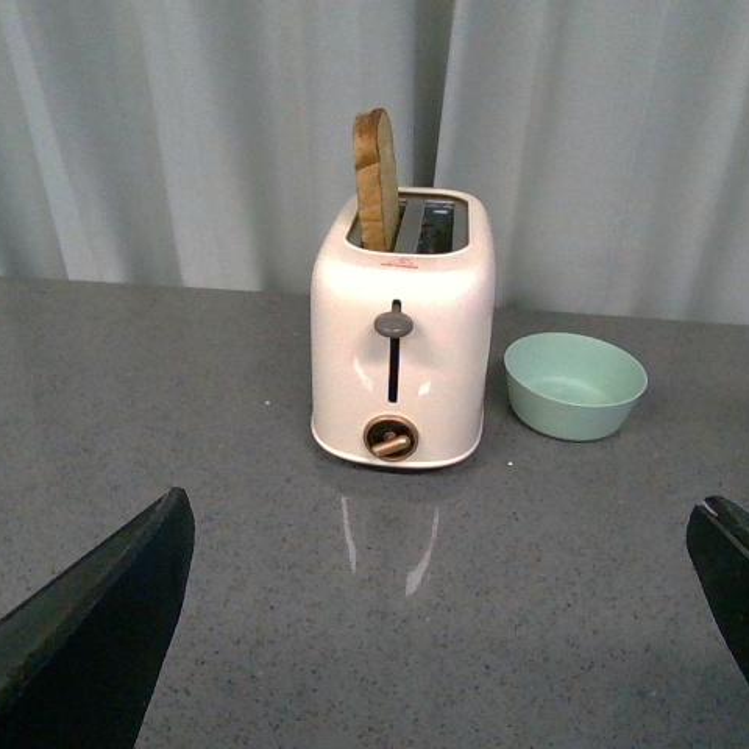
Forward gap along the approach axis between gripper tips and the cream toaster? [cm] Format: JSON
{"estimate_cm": 27.7}
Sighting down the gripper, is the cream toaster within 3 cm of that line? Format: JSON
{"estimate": false}
